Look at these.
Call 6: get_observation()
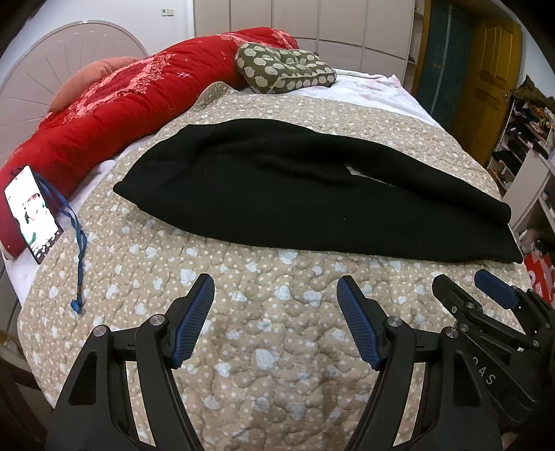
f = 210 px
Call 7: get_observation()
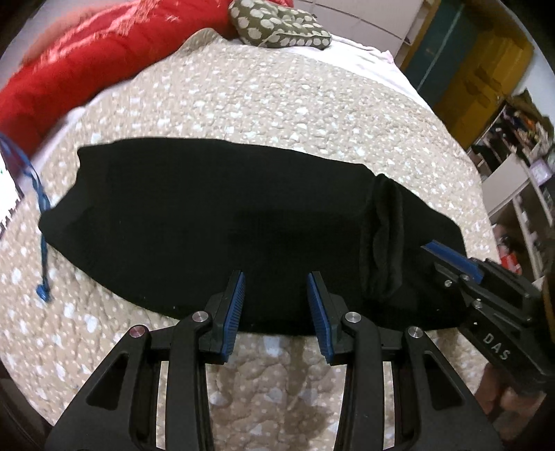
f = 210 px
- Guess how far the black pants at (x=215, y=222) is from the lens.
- 0.146 m.
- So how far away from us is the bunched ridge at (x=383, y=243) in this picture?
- 0.150 m.
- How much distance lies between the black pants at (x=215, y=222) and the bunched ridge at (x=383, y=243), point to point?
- 0.127 m.
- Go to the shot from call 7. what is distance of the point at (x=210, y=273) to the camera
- 0.132 m.
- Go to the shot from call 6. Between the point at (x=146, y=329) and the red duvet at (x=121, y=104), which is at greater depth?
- The red duvet at (x=121, y=104).
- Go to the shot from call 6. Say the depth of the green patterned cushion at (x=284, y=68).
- 0.524 m.
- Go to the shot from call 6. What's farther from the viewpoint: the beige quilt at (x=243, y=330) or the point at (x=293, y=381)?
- The beige quilt at (x=243, y=330).
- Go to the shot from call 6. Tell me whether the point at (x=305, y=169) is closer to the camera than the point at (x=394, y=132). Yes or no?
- Yes.
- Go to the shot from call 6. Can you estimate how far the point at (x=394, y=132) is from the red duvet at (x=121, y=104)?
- 0.604 m.
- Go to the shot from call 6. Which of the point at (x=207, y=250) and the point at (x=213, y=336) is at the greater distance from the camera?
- The point at (x=207, y=250).
